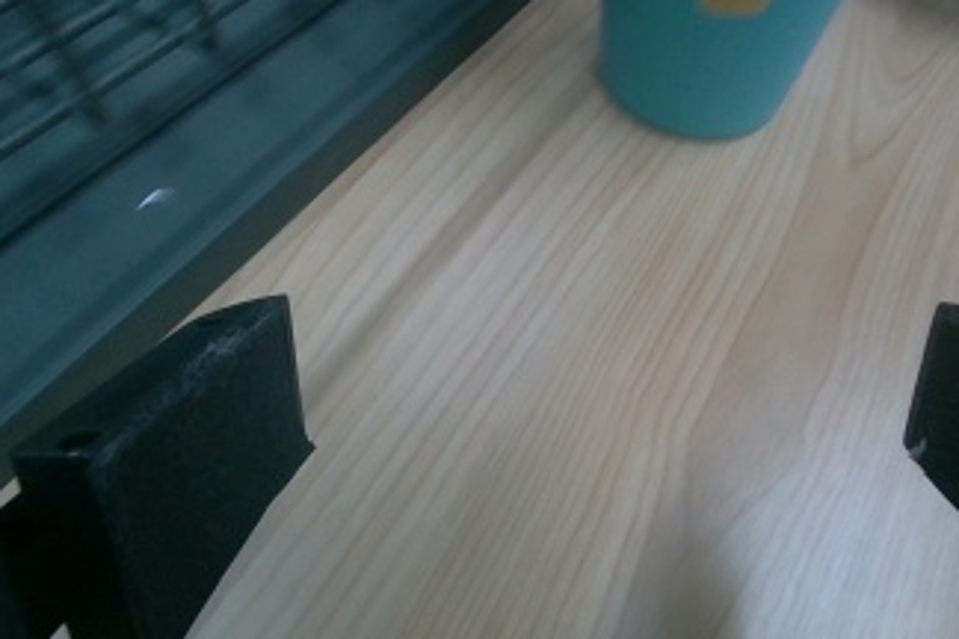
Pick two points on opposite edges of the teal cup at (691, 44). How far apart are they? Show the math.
True size ≈ 5.7 cm
Edge pixels: (602, 44), (812, 44)
Size in pixels = 812 - 602 = 210 px
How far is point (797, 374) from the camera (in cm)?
15.2
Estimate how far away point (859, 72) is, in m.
0.22
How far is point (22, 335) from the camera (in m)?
0.13
